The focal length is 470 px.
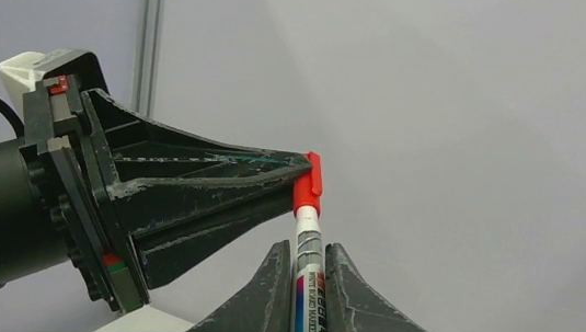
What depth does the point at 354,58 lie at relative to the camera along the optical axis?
2.576 feet

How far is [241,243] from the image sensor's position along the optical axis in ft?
2.905

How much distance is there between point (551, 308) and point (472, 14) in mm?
463

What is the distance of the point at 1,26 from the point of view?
668 mm

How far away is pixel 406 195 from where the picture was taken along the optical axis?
0.765 m

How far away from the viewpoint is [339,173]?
0.806 meters

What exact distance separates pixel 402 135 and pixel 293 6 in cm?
28.7

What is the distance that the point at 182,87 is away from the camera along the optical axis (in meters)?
0.906

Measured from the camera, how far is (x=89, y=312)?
93.2 cm

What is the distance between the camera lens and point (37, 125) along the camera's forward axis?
0.618ft

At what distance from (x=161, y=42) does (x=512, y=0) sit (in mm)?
609

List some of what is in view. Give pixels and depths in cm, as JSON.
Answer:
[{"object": "marker", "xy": [307, 311], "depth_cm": 12.0}]

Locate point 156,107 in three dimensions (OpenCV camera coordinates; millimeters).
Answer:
(-263, -111, 939)

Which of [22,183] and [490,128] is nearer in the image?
[22,183]

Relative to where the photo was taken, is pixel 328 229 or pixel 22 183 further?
pixel 328 229

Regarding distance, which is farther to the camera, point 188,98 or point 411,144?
point 188,98

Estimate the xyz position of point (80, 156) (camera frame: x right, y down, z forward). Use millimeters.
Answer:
(-83, -4, 191)

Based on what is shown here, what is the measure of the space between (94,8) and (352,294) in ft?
2.734
